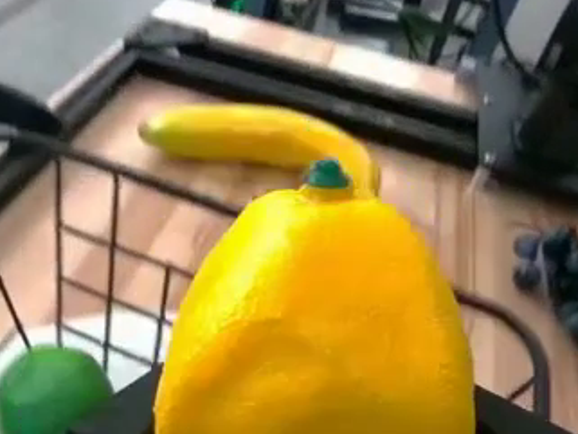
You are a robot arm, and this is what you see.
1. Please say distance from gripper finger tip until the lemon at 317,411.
1.5 in
